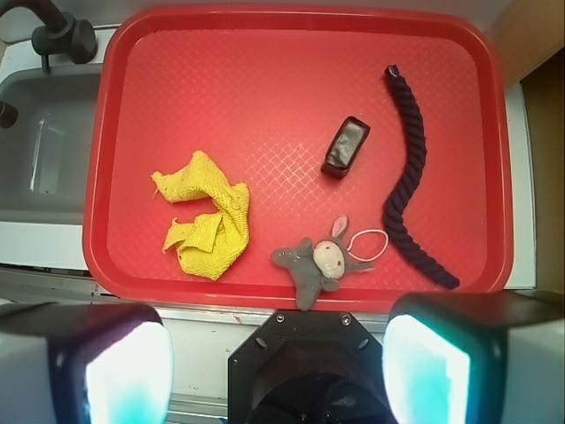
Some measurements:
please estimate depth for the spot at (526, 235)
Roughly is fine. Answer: about 30cm
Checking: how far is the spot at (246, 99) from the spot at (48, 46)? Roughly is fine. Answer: about 23cm
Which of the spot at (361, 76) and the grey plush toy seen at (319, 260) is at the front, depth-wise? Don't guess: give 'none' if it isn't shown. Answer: the grey plush toy seen at (319, 260)
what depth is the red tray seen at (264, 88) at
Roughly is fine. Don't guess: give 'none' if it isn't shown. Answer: about 31cm
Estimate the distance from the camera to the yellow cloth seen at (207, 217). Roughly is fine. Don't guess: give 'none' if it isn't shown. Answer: about 28cm
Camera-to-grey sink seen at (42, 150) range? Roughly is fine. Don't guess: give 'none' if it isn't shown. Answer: about 31cm
